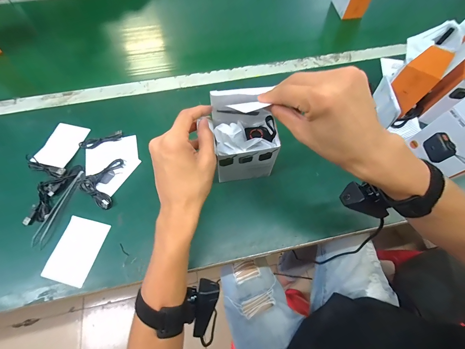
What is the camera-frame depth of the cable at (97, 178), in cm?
41.9
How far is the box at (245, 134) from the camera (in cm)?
36.1
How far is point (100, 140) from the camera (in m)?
0.455
